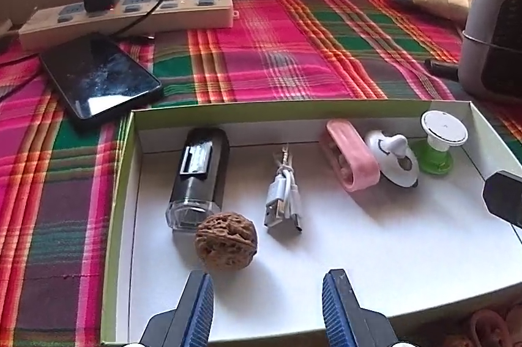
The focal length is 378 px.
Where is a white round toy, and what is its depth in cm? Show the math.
Position in the image: (395, 158)
Endpoints: (382, 131), (409, 188)
Span in pixels = √((409 - 382)² + (188 - 131)²) = 63 px
Real span ≈ 4.0 cm
Depth = focal length × real span / span in pixels = 378 × 4.0 / 63 = 24.0 cm
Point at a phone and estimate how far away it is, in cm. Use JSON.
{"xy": [99, 78], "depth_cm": 29.3}
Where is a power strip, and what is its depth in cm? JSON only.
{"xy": [128, 13], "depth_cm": 36.4}
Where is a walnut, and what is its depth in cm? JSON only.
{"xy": [224, 242], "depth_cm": 17.2}
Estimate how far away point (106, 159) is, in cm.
23.9
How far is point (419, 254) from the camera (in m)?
0.200
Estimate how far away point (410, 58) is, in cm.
37.5
